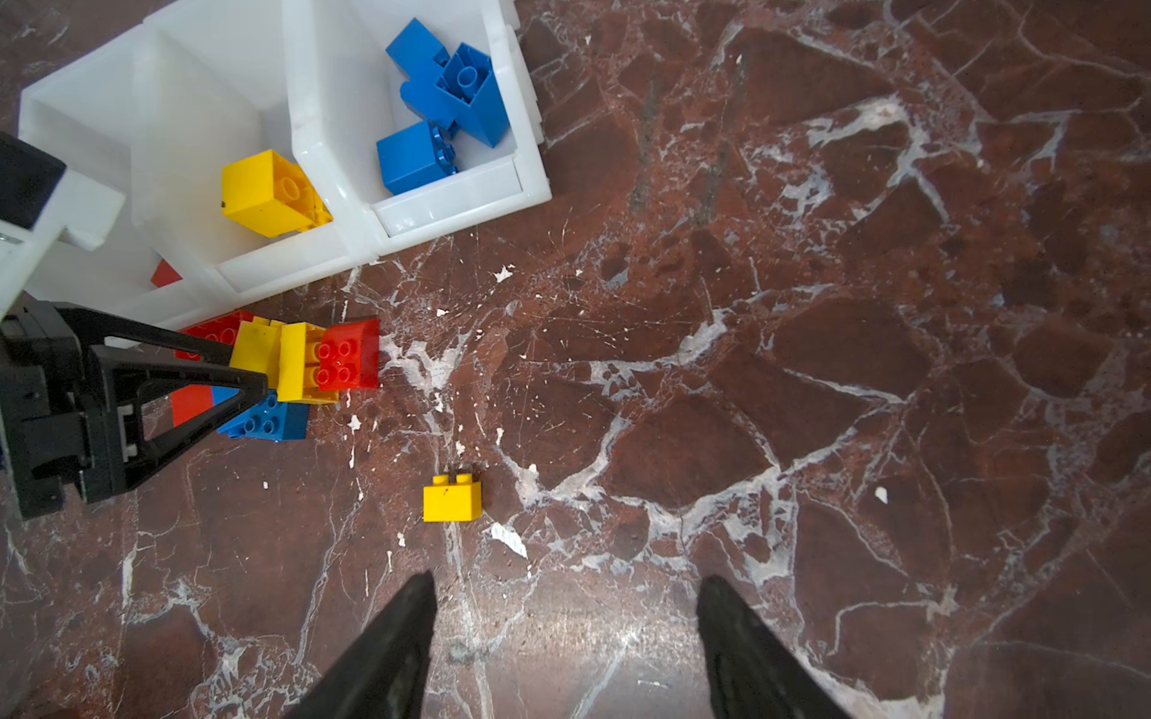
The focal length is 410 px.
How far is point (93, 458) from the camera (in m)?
0.18
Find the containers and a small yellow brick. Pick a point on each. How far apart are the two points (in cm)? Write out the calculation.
Containers: pixel (448, 211), depth ≈ 24.7 cm
Small yellow brick: pixel (451, 498), depth ≈ 24.3 cm
Gap in the image plane ≈ 16.2 cm
Depth gap = 24.7 − 24.3 = 0.4 cm
Straight-line distance = √(gap in the image plane² + depth gap²) = √(16.2² + 0.4²) = 16.2 cm
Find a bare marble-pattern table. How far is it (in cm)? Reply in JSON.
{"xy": [810, 373], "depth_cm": 22.1}
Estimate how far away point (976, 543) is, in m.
0.19
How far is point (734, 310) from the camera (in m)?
0.23
